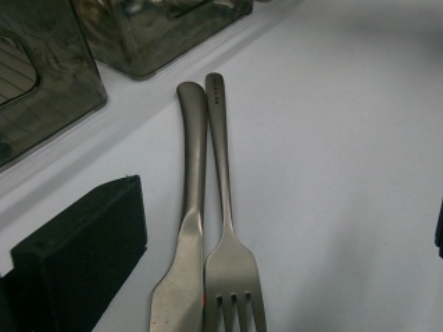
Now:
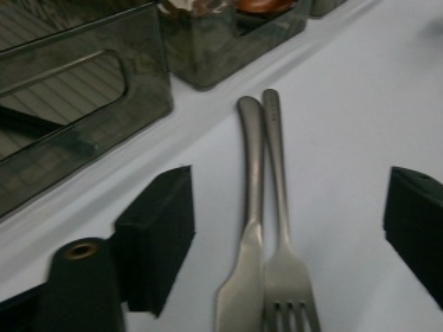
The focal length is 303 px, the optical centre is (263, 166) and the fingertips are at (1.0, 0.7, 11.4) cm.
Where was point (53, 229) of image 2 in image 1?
out of view
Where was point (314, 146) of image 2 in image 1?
[261, 127]
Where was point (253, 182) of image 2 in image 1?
[194, 169]
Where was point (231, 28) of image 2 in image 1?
[163, 10]
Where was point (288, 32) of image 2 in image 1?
[233, 14]
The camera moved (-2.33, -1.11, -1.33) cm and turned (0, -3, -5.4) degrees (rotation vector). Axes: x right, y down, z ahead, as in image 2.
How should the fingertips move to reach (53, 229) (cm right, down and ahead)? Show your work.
Same point in image 1: out of view, so can't triangulate
Estimated depth ≈ 15.6 cm
Right of the camera ≈ -11.0 cm
Down from the camera ≈ 3.3 cm
From the fingertips = (right, down, depth) - fingertips = (-11.0, 3.3, 15.6) - (1.0, 0.7, 11.4) = (-12.0, 2.6, 4.2) cm
Between the fingers? no
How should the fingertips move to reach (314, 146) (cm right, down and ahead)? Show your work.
Same point in image 1: (261, 127)
Lens distortion: small
Without the rotation = (261, 127) rotated by (0, 3, 5.4) degrees = (281, 128)
Parallax in x = 281 - 314 = -33 px
Pixels from centre = 281 - 263 = 18 px
Depth = (focal length × move right - pixels from centre × move ahead) / parallax = (303 × (-2.33) - 18 × (-1.33)) / (-33) = (-705.99 - (-23.94)) / (-33) = -682.05 / (-33) = 20.7 cm
Right of the camera = (x - centre x) × depth / focal length = (314 - 263) × 20.7 / 303 = 3.5 cm
Down from the camera = (y - centre y) × depth / focal length = (146 - 166) × 20.7 / 303 = -1.4 cm
From the fingertips = (right, down, depth) - fingertips = (3.5, -1.4, 20.7) - (1.0, 0.7, 11.4) = (2.5, -2.1, 9.3) cm
Between the fingers? no
